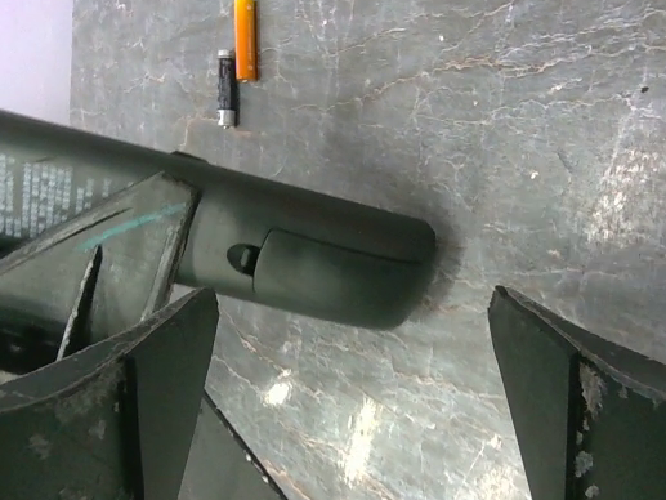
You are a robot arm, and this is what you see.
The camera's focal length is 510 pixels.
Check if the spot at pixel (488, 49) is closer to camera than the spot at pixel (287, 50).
Yes.
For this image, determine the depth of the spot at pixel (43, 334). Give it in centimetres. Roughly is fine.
Around 17 cm.
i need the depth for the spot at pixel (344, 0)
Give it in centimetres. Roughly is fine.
Around 22 cm.
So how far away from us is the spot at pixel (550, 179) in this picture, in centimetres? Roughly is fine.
Around 16 cm.
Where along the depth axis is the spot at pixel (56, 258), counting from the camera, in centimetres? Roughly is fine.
Around 16 cm.
